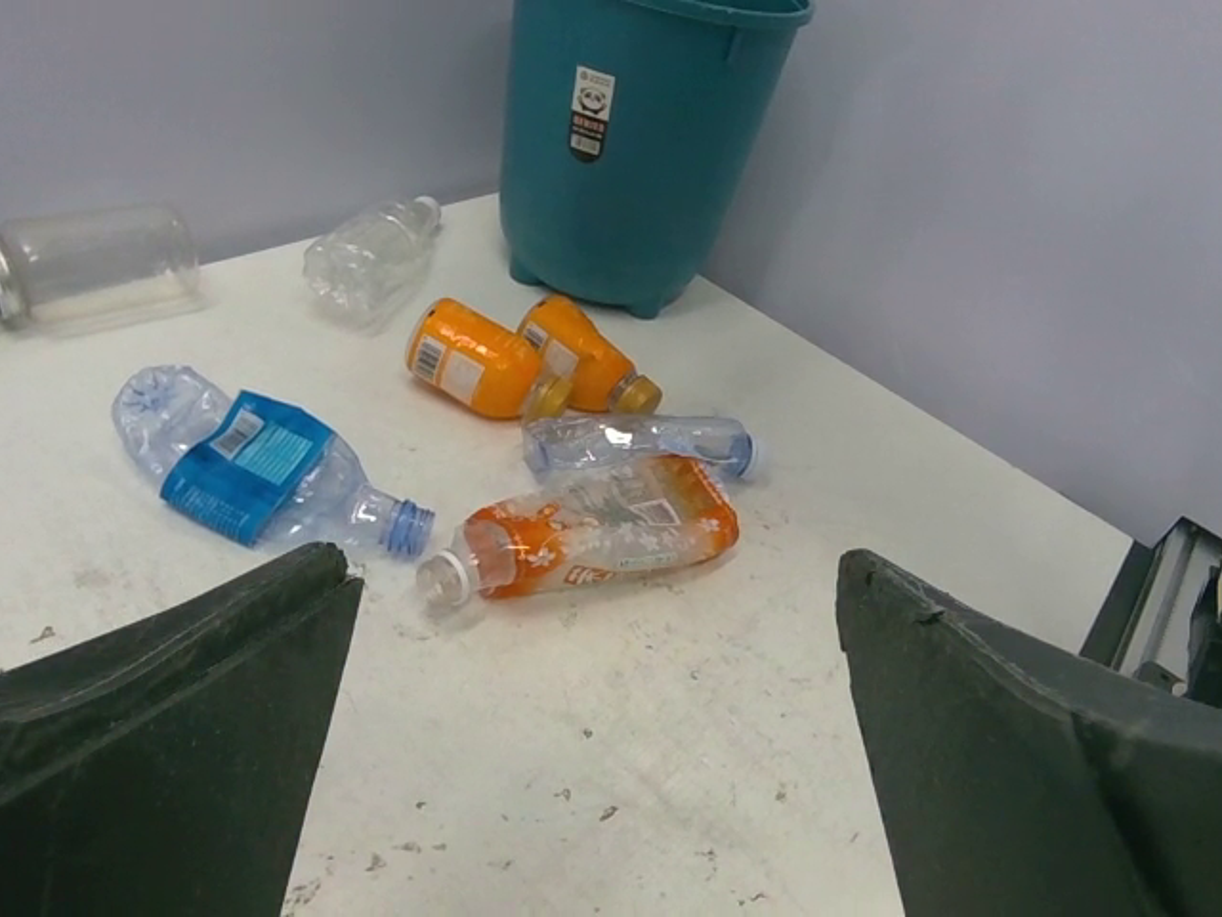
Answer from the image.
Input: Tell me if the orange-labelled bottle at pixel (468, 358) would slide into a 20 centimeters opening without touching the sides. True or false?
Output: true
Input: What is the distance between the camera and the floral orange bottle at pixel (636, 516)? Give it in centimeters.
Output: 52.2 centimeters
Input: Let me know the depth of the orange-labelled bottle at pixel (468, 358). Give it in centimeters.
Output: 58.3 centimeters
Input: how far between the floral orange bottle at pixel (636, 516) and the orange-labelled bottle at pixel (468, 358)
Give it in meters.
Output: 0.171 meters
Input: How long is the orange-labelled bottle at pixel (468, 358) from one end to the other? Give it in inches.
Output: 4.7 inches
